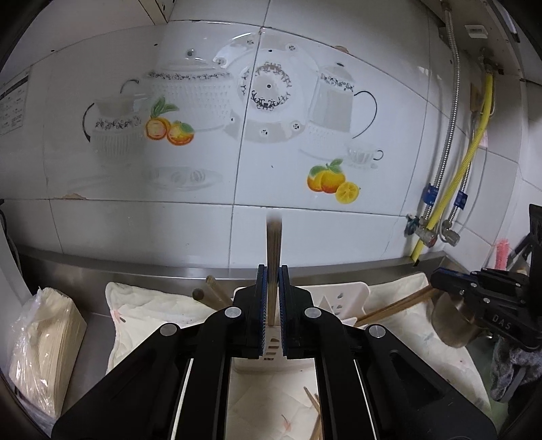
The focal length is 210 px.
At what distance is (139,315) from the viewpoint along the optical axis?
262 mm

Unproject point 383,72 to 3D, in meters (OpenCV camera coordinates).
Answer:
(0.176, -0.235, 0.237)

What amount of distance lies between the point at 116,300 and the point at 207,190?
9.24 inches

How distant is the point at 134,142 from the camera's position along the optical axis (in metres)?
0.208

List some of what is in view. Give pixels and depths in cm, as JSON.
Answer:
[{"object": "holder", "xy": [342, 298], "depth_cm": 29.3}]

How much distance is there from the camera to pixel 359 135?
27.9 centimetres

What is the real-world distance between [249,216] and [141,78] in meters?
0.245

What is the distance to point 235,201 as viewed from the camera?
0.280m

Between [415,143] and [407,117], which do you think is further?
[415,143]

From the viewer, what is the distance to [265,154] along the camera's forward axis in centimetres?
26.2

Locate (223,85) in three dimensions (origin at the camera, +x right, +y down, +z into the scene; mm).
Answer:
(-59, -161, 209)

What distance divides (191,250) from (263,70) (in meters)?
0.271

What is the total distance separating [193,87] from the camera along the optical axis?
200 millimetres

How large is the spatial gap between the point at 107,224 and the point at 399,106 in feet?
1.671

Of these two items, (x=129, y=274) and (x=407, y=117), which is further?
(x=407, y=117)

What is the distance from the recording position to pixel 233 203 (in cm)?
28.2

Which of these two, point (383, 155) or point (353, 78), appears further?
point (383, 155)

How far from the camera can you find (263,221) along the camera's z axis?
305 mm
